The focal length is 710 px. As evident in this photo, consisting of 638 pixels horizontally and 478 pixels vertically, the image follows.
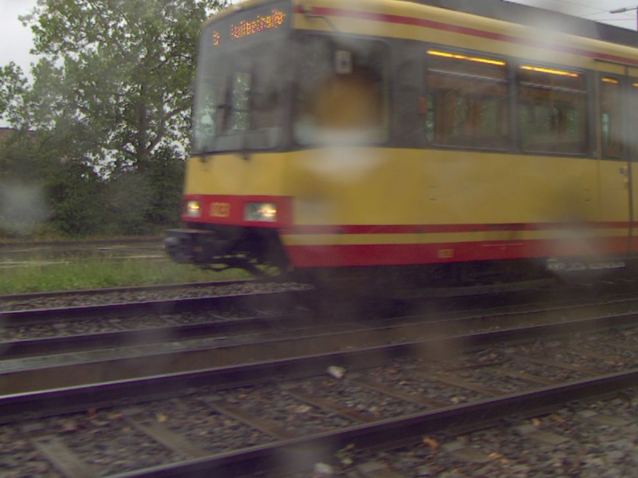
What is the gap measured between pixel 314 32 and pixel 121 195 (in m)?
20.6

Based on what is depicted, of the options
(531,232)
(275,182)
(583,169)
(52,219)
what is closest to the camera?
(275,182)

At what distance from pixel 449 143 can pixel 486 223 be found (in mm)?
1095

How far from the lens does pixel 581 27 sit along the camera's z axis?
1073cm

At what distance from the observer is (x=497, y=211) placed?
363 inches

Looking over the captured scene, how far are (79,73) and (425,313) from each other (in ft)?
69.6

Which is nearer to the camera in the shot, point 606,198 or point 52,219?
point 606,198

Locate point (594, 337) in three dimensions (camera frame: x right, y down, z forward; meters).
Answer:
(2.63, 0.91, 7.84)

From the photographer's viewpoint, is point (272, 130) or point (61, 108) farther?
point (61, 108)

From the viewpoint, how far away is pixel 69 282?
9294 millimetres

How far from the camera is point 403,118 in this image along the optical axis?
881cm

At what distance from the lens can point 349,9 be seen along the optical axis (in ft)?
26.1

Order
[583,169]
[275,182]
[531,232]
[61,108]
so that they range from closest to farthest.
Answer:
1. [275,182]
2. [531,232]
3. [583,169]
4. [61,108]

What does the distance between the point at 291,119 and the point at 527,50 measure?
311 centimetres

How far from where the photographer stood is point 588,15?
35.4ft

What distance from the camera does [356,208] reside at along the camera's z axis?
8.08 meters

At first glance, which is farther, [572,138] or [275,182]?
[572,138]

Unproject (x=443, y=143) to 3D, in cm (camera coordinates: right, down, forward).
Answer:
(140, -107, 864)

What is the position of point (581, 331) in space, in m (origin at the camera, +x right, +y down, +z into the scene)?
(2.59, 0.88, 8.06)

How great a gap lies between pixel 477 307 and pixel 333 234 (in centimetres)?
178

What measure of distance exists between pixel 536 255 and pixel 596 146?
1995 millimetres

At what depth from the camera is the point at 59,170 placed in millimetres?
26529

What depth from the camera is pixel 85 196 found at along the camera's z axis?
1043 inches
